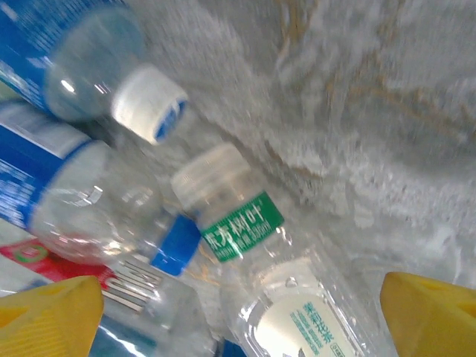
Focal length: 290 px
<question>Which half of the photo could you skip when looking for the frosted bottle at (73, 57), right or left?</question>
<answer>right</answer>
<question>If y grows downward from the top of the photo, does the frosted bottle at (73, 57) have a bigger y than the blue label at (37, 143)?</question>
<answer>no</answer>
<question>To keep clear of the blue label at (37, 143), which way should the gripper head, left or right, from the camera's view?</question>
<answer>right</answer>
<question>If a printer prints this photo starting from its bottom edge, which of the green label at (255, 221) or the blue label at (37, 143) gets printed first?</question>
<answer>the green label</answer>
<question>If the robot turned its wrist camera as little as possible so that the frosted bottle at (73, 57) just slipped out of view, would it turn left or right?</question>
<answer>right</answer>
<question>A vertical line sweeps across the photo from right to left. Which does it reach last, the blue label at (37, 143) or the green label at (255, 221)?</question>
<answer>the blue label</answer>
